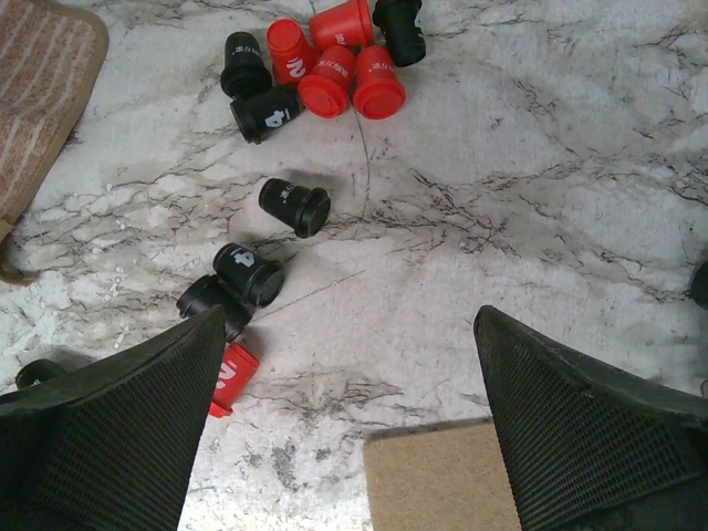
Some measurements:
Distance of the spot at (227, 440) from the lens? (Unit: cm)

Looking through the camera, the spot at (227, 440) is about 29.7 cm away.

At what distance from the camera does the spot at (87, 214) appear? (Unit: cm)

In camera coordinates, the spot at (87, 214) has a depth of 32.5 cm.

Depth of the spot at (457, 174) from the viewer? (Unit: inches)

Relative to the camera, the spot at (457, 174) sits at a depth of 12.3 in.

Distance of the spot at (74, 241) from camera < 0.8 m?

Yes.

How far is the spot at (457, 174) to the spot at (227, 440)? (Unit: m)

The distance from the spot at (457, 174) to the spot at (227, 440) is 0.247 m.

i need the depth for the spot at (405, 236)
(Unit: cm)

In this image, the depth of the spot at (405, 236) is roughly 30.8 cm.

